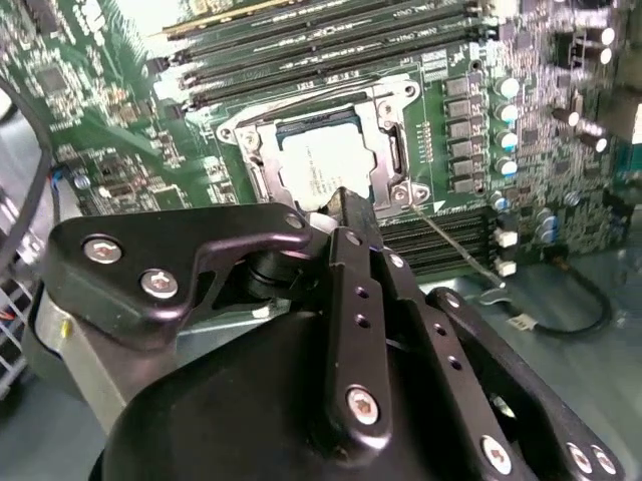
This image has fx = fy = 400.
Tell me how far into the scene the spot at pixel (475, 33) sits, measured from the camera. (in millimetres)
175 mm

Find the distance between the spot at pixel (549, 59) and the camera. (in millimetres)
185 mm

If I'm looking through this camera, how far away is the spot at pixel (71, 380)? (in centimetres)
8.0 cm

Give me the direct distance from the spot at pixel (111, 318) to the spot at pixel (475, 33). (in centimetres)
18.2 cm

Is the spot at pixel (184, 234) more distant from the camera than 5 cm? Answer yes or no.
yes

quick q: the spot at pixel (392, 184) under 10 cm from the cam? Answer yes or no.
no

